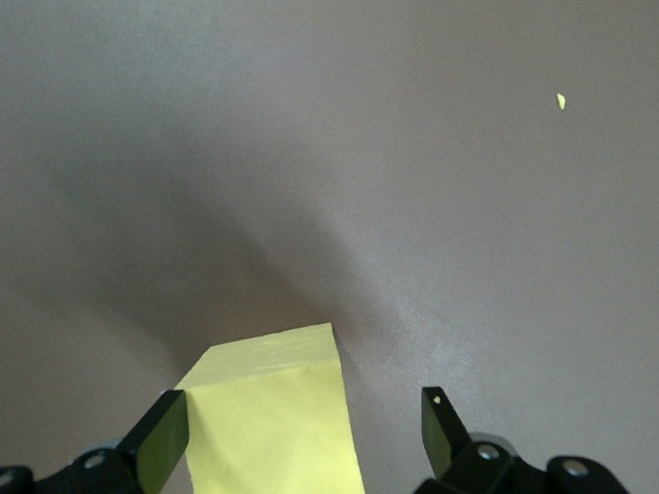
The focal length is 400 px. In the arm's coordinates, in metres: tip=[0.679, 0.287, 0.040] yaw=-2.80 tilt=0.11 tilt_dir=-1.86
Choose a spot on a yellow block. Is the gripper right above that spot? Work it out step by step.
Yellow block: pixel (269, 419)
Going straight down, the gripper lands at: (305, 393)
Gap right in the picture ~ -0.014 m
Gap up in the picture ~ -0.003 m
Picture right, in the arm's axes = (cos(yaw), sin(yaw)) = (cos(-2.80), sin(-2.80)) = (-0.942, -0.335)
Picture up, in the arm's axes = (-sin(yaw), cos(yaw)) = (0.335, -0.942)
Move = gap right * picture right + gap up * picture up = -0.014 * (-0.942, -0.335) + (-0.003) * (0.335, -0.942) = (0.012, 0.008) m
New position = tip + move = (0.679, 0.287) + (0.012, 0.008) = (0.691, 0.295) m
Distance to move = sqrt(0.012**2 + 0.008**2) = 0.014 m
Lined up (within 0.02 m)? 0.014 < 0.02, so yes
